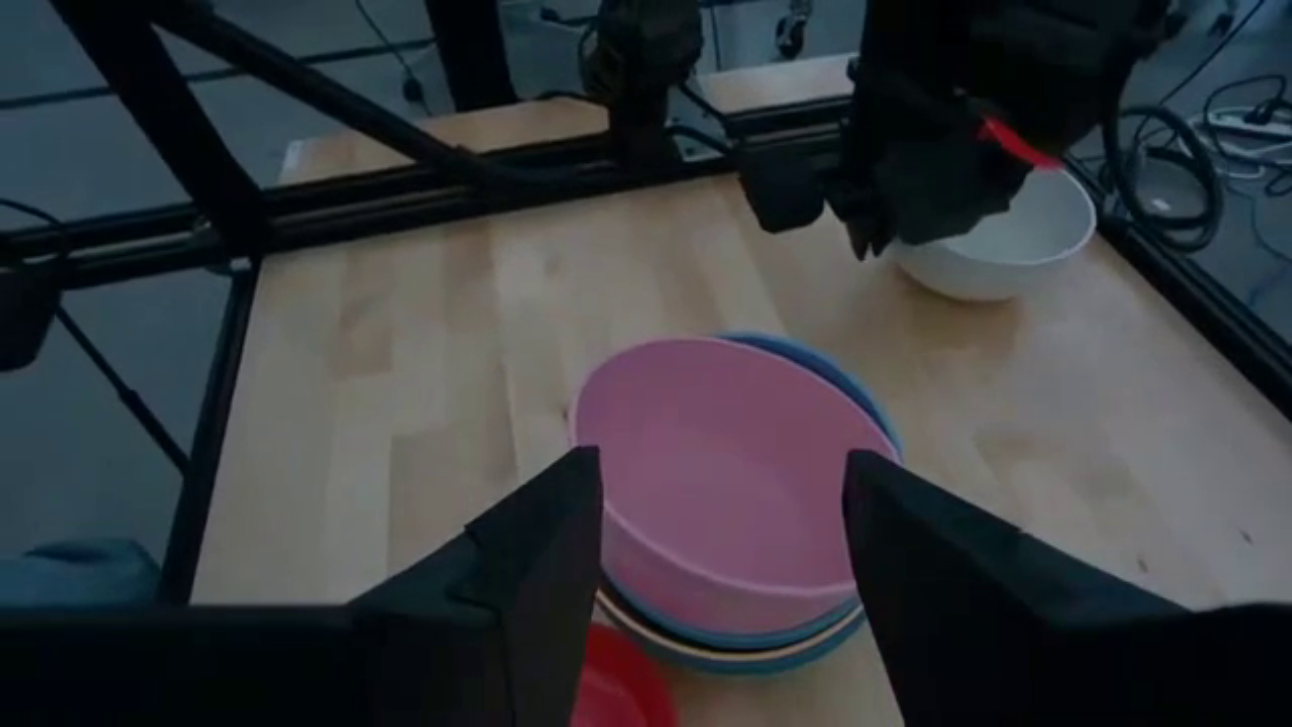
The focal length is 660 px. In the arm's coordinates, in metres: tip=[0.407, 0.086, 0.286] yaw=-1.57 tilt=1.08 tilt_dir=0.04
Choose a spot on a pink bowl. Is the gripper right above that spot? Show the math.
Pink bowl: at (727, 485)
Going straight down, the gripper lands: below the picture
Gap right in the picture ≈ 0.014 m
Gap up in the picture ≈ 0.112 m
Picture right, in the arm's axes = (cos(yaw), sin(yaw)) = (cos(-1.57), sin(-1.57)) = (0.001, -1.000)
Picture up, in the arm's axes = (-sin(yaw), cos(yaw)) = (1.000, 0.001)
Move = gap right · picture right + gap up · picture up = 0.014 · (0.001, -1.000) + 0.112 · (1.000, 0.001) = (0.112, -0.014) m
Target = tip + move = (0.407, 0.086) + (0.112, -0.014) = (0.519, 0.072) m
Length of the move = √(0.112² + (-0.014)²) = 0.113 m
Lined up (within 0.02 m)? 0.113 ≥ 0.02, so no
